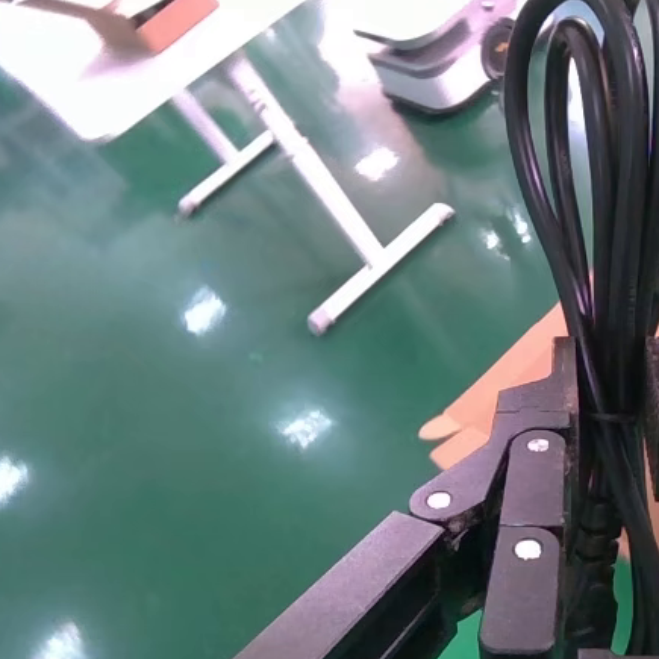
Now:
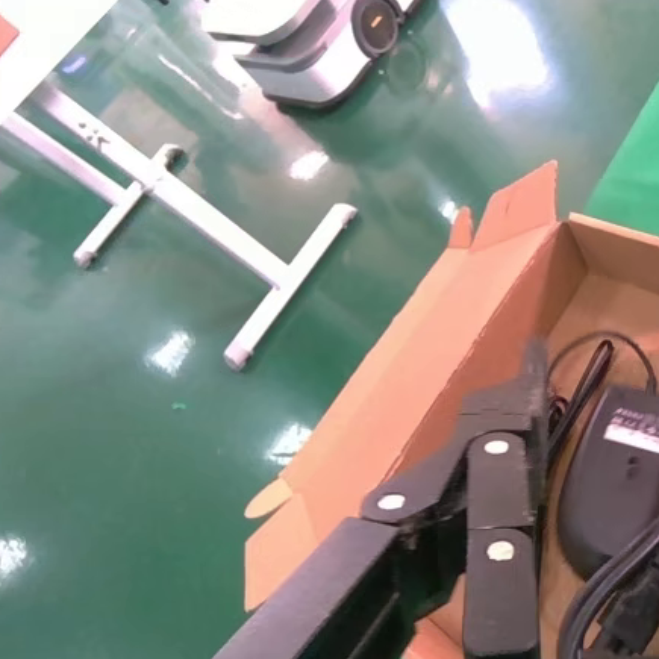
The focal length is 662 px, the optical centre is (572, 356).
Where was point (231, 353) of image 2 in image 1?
[315, 318]
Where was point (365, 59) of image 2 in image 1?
[485, 79]
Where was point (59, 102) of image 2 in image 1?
[240, 68]
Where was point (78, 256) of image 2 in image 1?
[182, 205]
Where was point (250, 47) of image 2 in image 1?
[382, 48]
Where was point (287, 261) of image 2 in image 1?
[383, 244]
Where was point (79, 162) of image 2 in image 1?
[205, 121]
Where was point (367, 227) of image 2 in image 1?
[457, 229]
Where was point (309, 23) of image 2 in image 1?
[445, 38]
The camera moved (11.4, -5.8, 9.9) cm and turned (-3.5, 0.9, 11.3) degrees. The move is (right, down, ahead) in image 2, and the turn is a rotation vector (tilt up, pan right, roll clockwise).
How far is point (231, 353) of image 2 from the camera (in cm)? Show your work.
Same point in image 1: (315, 318)
Lens distortion: small
With the camera's turn undone = (315, 318) rotated by (3.5, -0.9, -11.3) degrees = (296, 330)
Disparity in x = 296 - 231 = 65 px
Pixels from centre = 296 - 572 = -276 px
Depth = (focal length × move right - pixels from centre × move ahead) / disparity = (662 × 11.4 - (-276) × 9.9) / 65 = (7546.8 - (-2732.4)) / 65 = 10279.2 / 65 = 158.1 cm
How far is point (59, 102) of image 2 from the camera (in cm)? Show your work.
Same point in image 1: (240, 68)
Lens distortion: too large to triangulate
Estimated depth ≈ 112.1 cm
